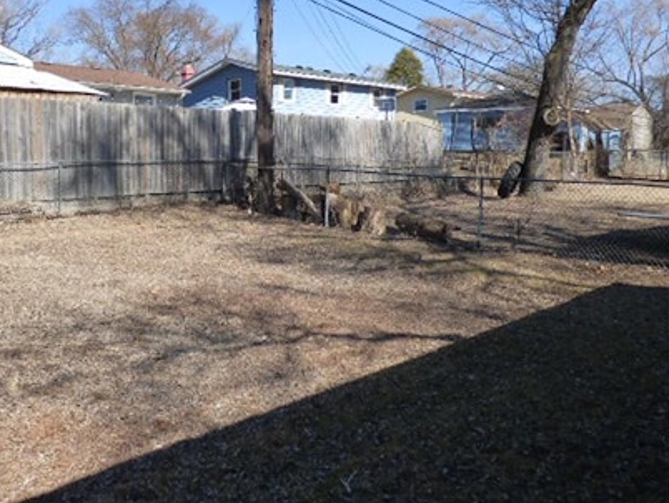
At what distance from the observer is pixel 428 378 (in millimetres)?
4885

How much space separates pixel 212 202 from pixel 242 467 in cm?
1152

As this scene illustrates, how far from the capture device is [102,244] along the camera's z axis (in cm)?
968

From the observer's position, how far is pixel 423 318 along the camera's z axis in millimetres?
6488

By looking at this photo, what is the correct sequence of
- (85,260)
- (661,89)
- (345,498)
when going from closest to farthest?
(345,498), (85,260), (661,89)

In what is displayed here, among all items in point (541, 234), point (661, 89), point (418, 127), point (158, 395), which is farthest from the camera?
point (661, 89)

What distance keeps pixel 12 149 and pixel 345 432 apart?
1018 cm

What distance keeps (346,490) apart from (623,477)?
1.40 meters

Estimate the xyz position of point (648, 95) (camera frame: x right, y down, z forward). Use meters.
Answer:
(18.25, -9.21, 39.85)

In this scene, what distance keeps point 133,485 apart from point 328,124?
50.7 ft

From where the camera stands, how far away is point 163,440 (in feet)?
12.6

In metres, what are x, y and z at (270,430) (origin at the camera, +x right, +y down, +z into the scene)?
(-0.40, 1.08, 3.99)

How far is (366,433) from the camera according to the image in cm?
397

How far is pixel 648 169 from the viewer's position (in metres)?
30.9

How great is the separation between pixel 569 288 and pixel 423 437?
15.0 ft

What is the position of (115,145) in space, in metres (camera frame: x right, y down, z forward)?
(-4.50, -2.17, 12.81)

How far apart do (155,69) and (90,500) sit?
5119cm

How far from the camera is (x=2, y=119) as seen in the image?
450 inches

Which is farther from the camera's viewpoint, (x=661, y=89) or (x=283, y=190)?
(x=661, y=89)

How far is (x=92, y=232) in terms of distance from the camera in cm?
1058

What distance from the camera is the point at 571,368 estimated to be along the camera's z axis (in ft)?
16.9

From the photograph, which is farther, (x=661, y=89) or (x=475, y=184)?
(x=661, y=89)
